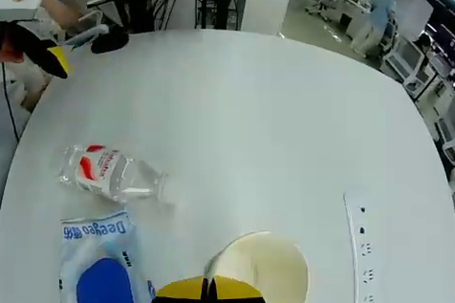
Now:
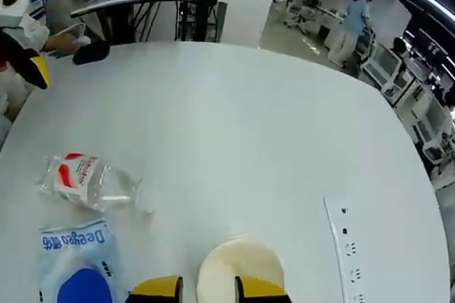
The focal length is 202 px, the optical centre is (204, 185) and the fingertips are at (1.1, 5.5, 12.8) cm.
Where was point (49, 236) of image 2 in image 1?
[70, 226]
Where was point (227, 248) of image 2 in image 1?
[247, 241]
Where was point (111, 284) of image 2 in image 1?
[131, 273]
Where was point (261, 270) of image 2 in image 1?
[280, 265]
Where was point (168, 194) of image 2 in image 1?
[190, 186]
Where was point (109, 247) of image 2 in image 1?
[130, 237]
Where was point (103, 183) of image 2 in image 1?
[125, 176]
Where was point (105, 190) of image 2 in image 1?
[127, 182]
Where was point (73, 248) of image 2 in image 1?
[94, 238]
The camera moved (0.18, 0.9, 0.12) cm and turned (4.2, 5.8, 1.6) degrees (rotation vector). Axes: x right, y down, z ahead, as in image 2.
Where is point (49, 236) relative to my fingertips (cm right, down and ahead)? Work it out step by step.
Match in image 1: (70, 226)
Lens distortion: too large to triangulate
Estimated depth ≈ 18.1 cm
Right of the camera ≈ -18.3 cm
Down from the camera ≈ 6.0 cm
From the fingertips = (right, down, depth) − fingertips = (-18.3, 6.0, 18.1) − (1.1, 5.5, 12.8) = (-19.4, 0.5, 5.3) cm
Would the fingertips close on that exact spot? no
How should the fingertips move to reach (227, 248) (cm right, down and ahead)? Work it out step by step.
Match in image 1: (247, 241)
Lens distortion: too large to triangulate
Estimated depth ≈ 14.2 cm
Right of the camera = (x − centre x) × depth / focal length = (227 − 204) × 14.2 / 202 = 1.6 cm
Down from the camera = (y − centre y) × depth / focal length = (248 − 185) × 14.2 / 202 = 4.4 cm
From the fingertips = (right, down, depth) − fingertips = (1.6, 4.4, 14.2) − (1.1, 5.5, 12.8) = (0.5, -1.1, 1.4) cm
Would the fingertips close on that exact spot? maybe
